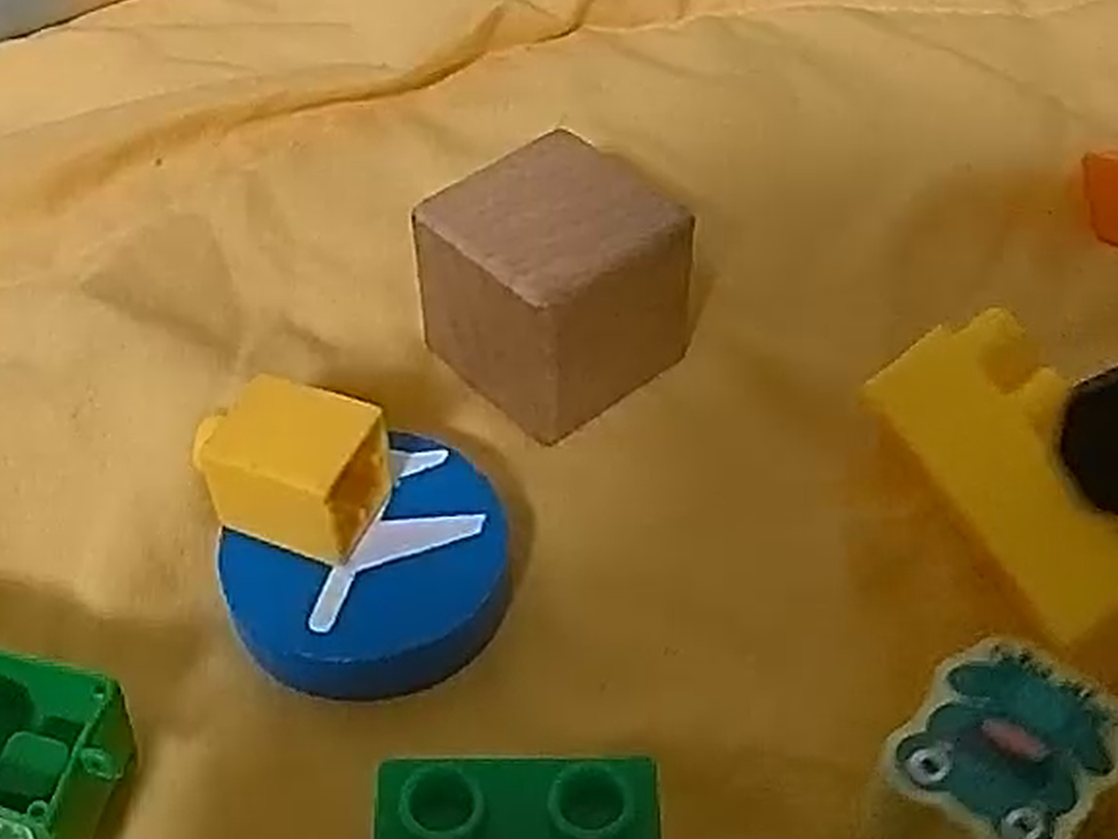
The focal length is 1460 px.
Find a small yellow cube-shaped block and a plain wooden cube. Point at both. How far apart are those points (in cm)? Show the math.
Small yellow cube-shaped block: pixel (295, 465), depth ~ 17.5 cm
Plain wooden cube: pixel (552, 280), depth ~ 18.8 cm
Offset across the image ~ 4.1 cm
Depth offset = 18.8 - 17.5 = 1.3 cm
Straight-line distance = sqrt(offset across the image**2 + depth offset**2) = sqrt(4.1**2 + 1.3**2) = 4.3 cm
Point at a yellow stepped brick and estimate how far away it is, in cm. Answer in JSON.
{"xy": [1014, 470], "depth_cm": 17.5}
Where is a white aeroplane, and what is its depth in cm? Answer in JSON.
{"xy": [367, 577], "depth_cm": 18.2}
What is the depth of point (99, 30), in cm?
26.5
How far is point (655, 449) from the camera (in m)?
0.203
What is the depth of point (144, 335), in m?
0.204
